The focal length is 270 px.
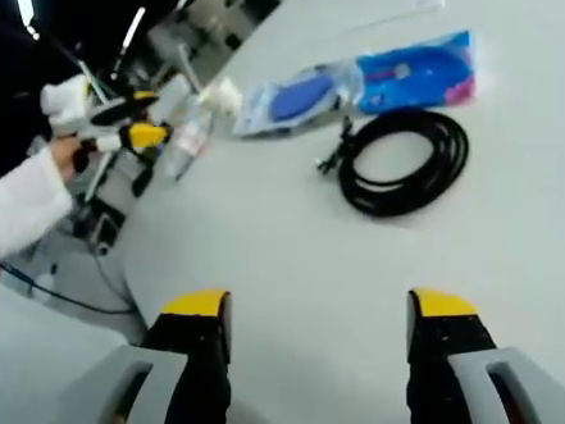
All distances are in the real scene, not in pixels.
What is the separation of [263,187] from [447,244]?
0.700ft

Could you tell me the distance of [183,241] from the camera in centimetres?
38.8

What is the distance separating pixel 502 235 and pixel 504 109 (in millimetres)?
109

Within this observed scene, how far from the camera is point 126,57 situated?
3534 millimetres

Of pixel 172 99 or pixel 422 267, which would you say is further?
pixel 172 99

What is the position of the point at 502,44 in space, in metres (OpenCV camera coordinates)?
(0.223, -0.163, 0.167)

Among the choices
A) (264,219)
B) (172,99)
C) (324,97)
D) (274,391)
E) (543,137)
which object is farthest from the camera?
(172,99)

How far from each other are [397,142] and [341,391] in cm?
20.4

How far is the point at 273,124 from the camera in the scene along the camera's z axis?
35.8cm

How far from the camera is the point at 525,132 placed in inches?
5.28

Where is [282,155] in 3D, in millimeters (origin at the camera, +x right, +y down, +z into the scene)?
(0, -68, 322)

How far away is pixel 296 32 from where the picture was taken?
547 mm

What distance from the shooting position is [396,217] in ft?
0.617

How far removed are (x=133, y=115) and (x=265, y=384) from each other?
389 millimetres

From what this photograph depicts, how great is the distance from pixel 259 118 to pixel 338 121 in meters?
0.159

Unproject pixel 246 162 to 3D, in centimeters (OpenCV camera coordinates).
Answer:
(-5.0, -6.8, 37.2)

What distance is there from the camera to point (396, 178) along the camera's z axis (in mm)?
202

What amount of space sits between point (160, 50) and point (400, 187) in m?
4.893

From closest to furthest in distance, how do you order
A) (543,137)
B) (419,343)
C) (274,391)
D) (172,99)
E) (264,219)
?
(419,343)
(543,137)
(274,391)
(264,219)
(172,99)

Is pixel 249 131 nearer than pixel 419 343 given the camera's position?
No

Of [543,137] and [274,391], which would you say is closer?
[543,137]

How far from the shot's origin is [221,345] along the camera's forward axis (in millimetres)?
85

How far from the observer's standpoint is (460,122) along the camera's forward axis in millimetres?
179
